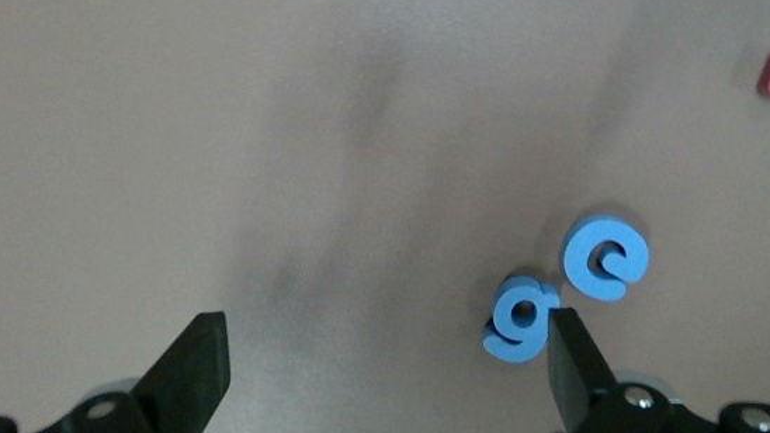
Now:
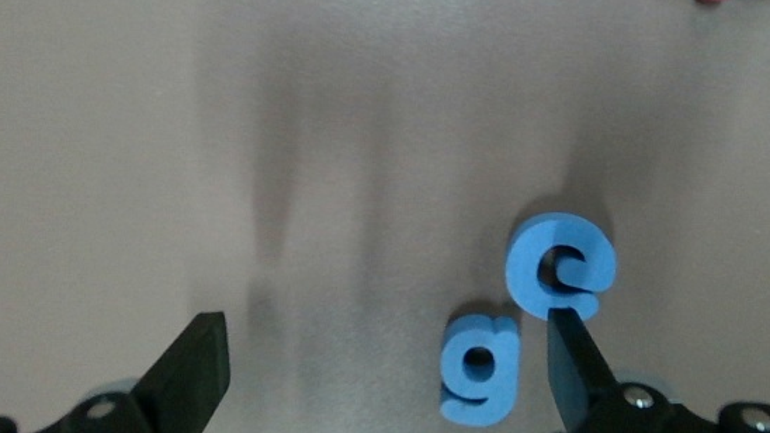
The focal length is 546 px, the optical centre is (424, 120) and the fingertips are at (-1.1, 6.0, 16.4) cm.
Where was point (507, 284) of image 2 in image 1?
[564, 259]
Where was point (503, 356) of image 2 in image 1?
[544, 311]
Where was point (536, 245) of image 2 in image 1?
[593, 236]
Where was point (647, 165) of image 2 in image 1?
[688, 199]
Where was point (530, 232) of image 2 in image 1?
[591, 225]
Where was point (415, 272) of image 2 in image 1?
[481, 239]
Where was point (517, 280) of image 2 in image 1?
[572, 258]
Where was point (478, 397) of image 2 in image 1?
[516, 339]
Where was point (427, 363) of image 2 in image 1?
[482, 306]
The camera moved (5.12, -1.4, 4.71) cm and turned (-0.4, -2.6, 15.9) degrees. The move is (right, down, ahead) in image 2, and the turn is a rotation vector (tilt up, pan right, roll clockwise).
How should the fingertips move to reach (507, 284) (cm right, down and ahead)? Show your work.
In image 1: (564, 259)
Lens distortion: small
With the camera's turn undone = (564, 259) rotated by (0.4, 2.6, -15.9) degrees = (623, 209)
Shift in x = 623 - 507 = 116 px
Pixels from centre = 623 - 424 = 199 px
Depth = (focal length * move right - pixels from centre * move ahead) / shift = (546 * 5.12 - 199 * 4.71) / 116 = (2795.52 - 937.29) / 116 = 1858.23 / 116 = 16.0 cm
Right of the camera = (x - centre x) * depth / focal length = (507 - 424) * 16.0 / 546 = 2.4 cm
Down from the camera = (y - centre y) * depth / focal length = (284 - 120) * 16.0 / 546 = 4.8 cm
Offset = (right, down, depth) - fingertips = (2.4, 4.8, 16.0) - (-1.1, 6.0, 16.4) = (3.5, -1.2, -0.4) cm
If I closed now, would that point be between the fingertips? maybe
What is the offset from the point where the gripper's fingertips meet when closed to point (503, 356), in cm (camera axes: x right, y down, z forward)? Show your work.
In image 1: (544, 311)
Lens distortion: small
With the camera's turn undone = (544, 311) rotated by (0.4, 2.6, -15.9) degrees = (618, 265)
Shift in x = 618 - 503 = 115 px
Pixels from centre = 618 - 424 = 194 px
Depth = (focal length * move right - pixels from centre * move ahead) / shift = (546 * 5.12 - 194 * 4.71) / 115 = (2795.52 - 913.74) / 115 = 1881.78 / 115 = 16.4 cm
Right of the camera = (x - centre x) * depth / focal length = (503 - 424) * 16.4 / 546 = 2.4 cm
Down from the camera = (y - centre y) * depth / focal length = (356 - 120) * 16.4 / 546 = 7.1 cm
Offset = (right, down, depth) - fingertips = (2.4, 7.1, 16.4) - (-1.1, 6.0, 16.4) = (3.5, 1.1, 0.0) cm
If I closed now, would that point be between the fingertips? maybe
